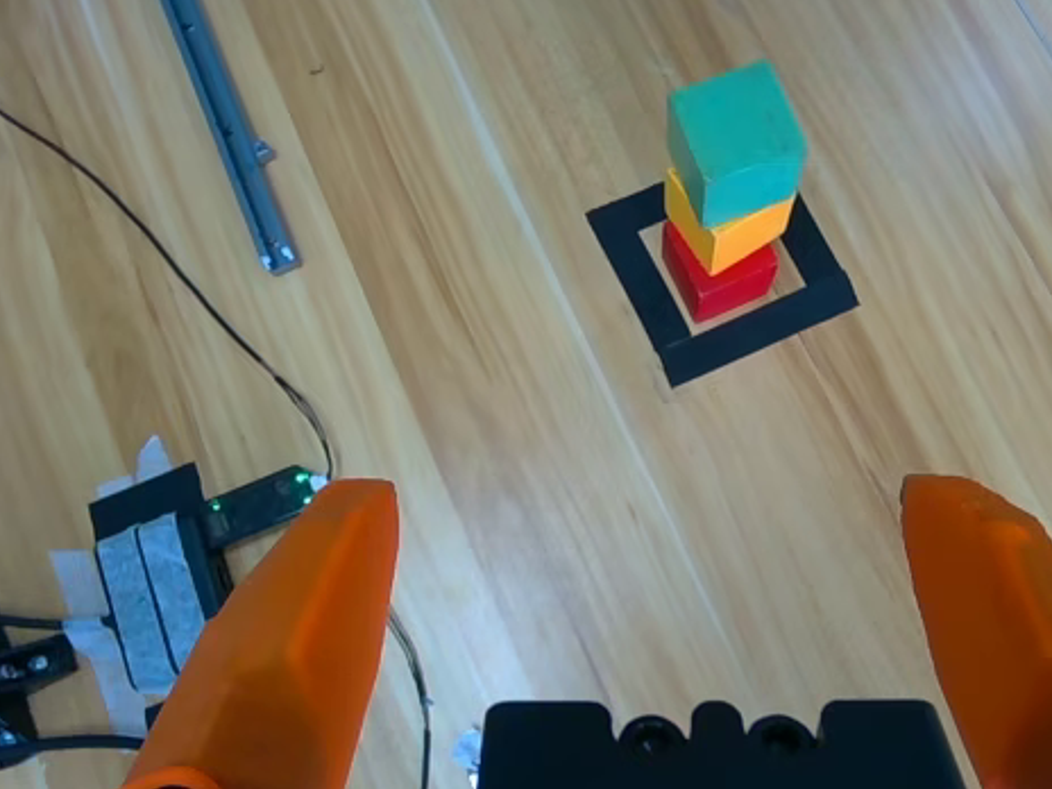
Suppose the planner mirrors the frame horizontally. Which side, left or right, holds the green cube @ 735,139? Left.
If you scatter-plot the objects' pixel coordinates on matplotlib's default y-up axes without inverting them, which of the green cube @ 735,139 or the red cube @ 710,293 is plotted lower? The green cube.
